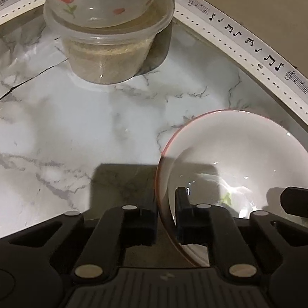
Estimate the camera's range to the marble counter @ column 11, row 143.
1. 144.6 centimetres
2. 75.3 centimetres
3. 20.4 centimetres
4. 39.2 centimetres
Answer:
3.
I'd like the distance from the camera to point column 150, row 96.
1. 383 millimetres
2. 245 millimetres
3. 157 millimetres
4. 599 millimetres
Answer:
2.
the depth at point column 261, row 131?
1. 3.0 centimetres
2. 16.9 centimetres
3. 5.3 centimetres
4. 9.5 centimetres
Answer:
2.
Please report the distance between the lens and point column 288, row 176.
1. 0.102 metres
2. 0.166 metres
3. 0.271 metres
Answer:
2.
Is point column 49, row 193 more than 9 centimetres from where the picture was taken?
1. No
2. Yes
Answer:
2.
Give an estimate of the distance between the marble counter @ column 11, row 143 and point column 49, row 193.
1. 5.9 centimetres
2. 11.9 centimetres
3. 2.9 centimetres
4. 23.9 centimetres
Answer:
1.
